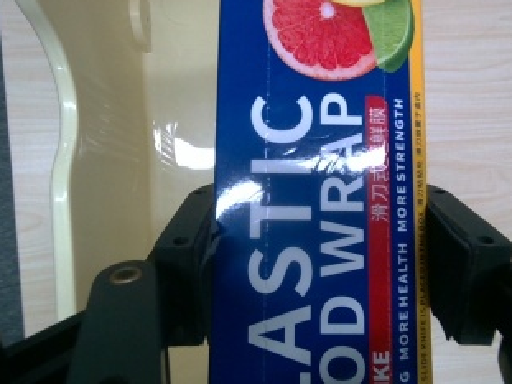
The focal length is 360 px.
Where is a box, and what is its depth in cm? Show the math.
Pixel: (321, 313)
Edge pixels: (216, 186), (425, 186)
Span in pixels = 425 − 216 = 209 px
Real span ≈ 5.1 cm
Distance from the camera = focal length × real span / span in pixels = 360 × 5.1 / 209 = 8.8 cm
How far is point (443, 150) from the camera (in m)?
0.381
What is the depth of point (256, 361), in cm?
8.0
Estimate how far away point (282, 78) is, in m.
0.089
